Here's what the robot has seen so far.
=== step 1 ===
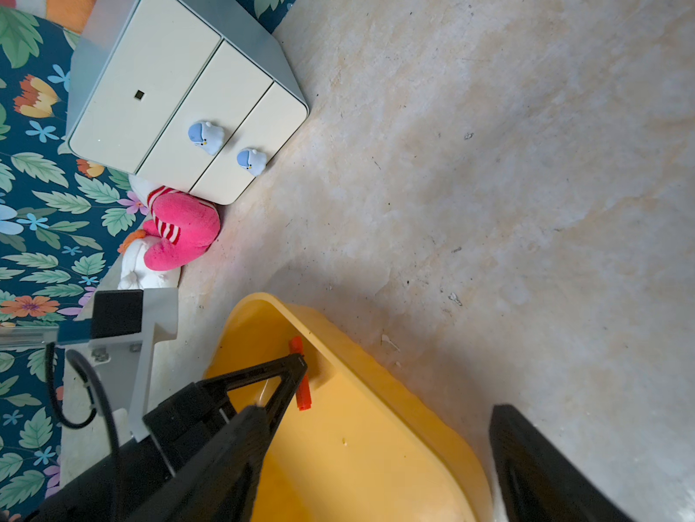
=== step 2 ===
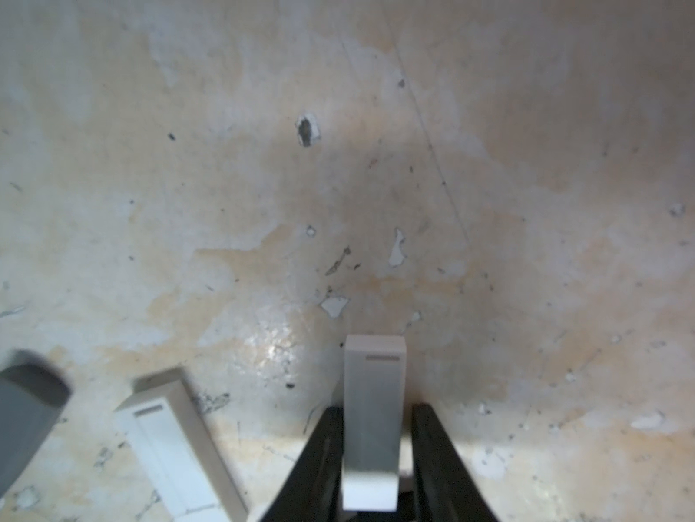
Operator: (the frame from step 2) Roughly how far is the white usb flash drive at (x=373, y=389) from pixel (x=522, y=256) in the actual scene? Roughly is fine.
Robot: The distance is about 5 cm.
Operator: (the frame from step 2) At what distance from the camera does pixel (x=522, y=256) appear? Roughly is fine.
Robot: Roughly 8 cm.
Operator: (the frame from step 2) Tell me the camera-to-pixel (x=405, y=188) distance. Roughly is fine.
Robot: I'd say 8 cm.
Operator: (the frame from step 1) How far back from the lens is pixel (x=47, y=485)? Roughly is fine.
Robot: Looks like 67 cm.
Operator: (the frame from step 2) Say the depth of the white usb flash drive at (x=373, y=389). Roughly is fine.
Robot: I'd estimate 8 cm.
